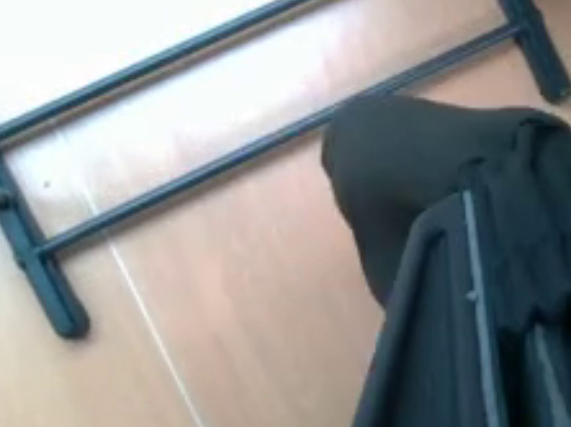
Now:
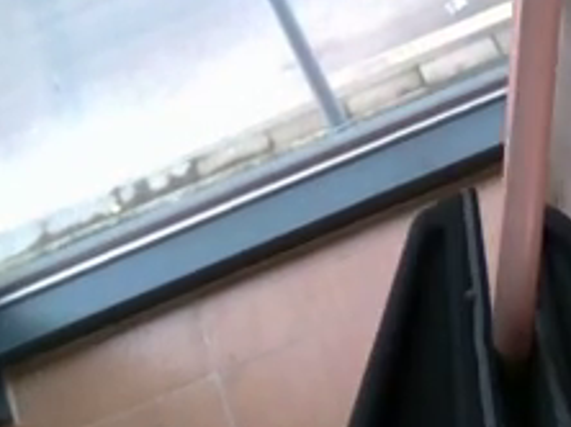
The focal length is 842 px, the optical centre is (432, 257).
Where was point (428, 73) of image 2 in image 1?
out of view
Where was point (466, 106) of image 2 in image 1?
out of view
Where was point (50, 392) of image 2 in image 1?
out of view
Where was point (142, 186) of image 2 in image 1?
out of view
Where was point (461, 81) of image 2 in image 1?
out of view
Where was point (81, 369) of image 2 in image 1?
out of view
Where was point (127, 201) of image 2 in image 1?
out of view
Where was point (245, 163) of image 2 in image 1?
out of view
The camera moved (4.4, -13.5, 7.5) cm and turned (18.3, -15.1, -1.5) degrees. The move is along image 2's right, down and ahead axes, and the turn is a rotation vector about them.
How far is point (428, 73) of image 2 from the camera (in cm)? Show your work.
In image 1: out of view, so can't triangulate
Estimated depth ~ 119.7 cm
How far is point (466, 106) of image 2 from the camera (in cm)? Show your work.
In image 1: out of view, so can't triangulate
Estimated depth ~ 124.2 cm
